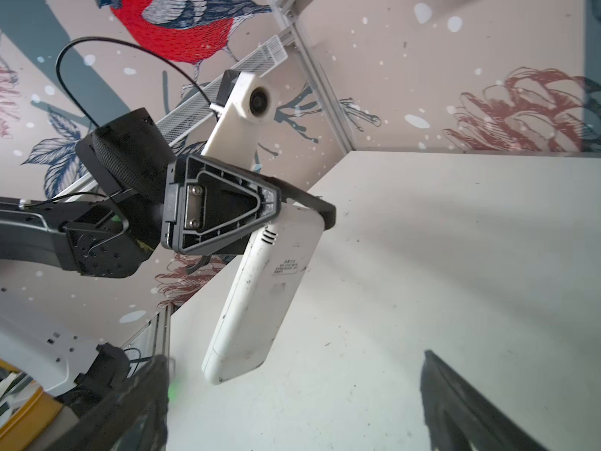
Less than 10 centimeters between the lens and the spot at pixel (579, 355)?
Nope
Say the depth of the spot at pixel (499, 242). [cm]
33.2 centimeters
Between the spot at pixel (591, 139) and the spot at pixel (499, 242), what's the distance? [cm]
21.4 centimeters
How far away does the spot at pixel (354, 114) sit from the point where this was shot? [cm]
74.9 centimeters
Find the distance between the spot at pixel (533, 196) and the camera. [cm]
35.1 centimeters
